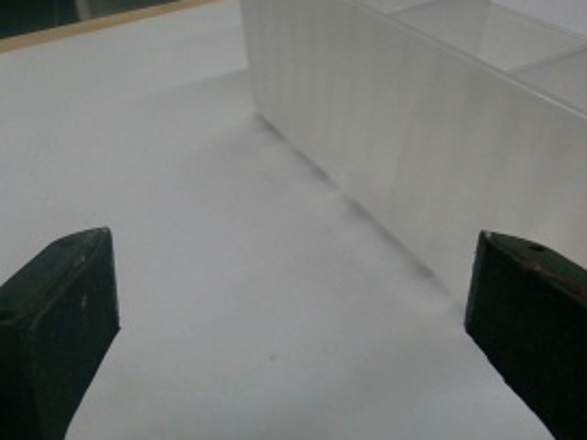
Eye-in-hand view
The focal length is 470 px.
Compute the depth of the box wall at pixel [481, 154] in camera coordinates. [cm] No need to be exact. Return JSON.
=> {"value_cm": 15}
